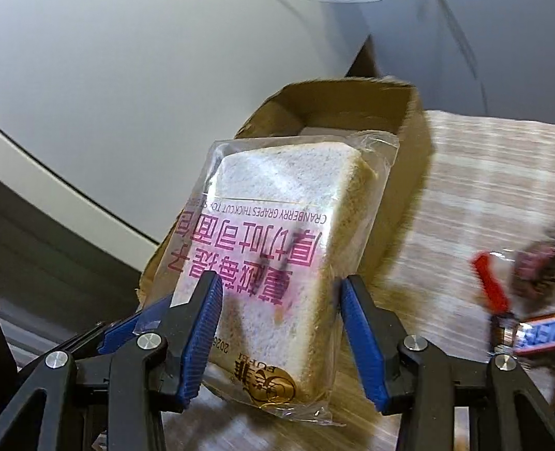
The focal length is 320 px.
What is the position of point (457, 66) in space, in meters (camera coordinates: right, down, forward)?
(0.401, -0.342, 0.559)

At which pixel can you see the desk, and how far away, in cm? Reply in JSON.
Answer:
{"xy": [508, 164], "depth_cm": 20.1}

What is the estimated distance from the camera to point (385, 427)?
167 mm

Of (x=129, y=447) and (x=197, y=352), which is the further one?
(x=197, y=352)

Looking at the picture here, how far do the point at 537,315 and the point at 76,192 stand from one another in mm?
418

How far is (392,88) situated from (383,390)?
227 millimetres

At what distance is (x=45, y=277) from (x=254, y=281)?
1.511 ft

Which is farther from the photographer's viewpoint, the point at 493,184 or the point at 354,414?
the point at 493,184

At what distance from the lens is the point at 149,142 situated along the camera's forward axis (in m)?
0.349

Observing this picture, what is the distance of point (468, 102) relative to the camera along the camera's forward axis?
627 millimetres

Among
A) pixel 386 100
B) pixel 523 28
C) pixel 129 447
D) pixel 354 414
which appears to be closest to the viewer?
pixel 129 447

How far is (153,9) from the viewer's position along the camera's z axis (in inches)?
11.74

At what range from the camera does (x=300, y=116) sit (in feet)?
1.121

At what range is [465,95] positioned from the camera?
24.11 inches

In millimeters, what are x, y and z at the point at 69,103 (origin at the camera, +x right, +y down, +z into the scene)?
(-222, -125, 267)

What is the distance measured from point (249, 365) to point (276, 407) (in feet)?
0.065

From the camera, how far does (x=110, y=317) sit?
498mm

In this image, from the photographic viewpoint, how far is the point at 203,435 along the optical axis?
0.751ft
